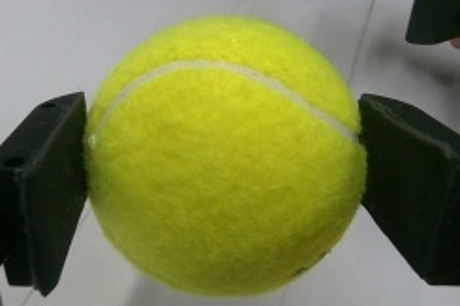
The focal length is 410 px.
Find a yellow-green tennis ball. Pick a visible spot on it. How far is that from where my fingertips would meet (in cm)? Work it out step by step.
Where the fingertips would meet: pixel (213, 140), depth ≈ 10.8 cm
Yellow-green tennis ball: pixel (226, 162), depth ≈ 6.9 cm
Ahead = object depth − fingertip depth = 6.9 − 10.8 = -3.9 cm
Right of the fingertips ≈ 0.1 cm
Down from the fingertips ≈ 0.5 cm
Total distance = √(ahead² + right² + down²) = √((-3.9)² + 0.1² + 0.5²) = 3.9 cm
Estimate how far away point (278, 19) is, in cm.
30.3
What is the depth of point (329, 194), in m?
0.07
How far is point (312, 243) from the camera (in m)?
0.08
